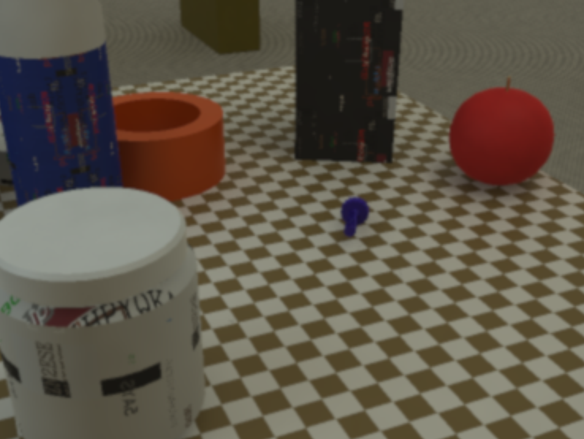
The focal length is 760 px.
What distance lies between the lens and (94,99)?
18.43 inches

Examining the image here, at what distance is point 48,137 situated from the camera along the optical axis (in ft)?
1.517

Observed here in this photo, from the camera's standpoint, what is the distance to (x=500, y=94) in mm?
553

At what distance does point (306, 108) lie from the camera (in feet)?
1.978

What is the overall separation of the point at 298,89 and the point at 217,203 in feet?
0.381

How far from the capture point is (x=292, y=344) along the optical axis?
15.75 inches

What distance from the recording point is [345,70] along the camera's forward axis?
586mm

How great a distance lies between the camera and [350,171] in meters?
0.603

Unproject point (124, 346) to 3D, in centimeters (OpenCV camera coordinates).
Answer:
(-6.5, 4.9, 29.3)

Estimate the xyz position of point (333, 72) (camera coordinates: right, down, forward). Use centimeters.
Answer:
(3.1, -11.3, 58.7)

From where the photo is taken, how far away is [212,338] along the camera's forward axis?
1.328 feet

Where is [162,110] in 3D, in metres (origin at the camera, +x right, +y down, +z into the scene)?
(-0.105, -0.088, 0.616)

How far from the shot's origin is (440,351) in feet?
1.297
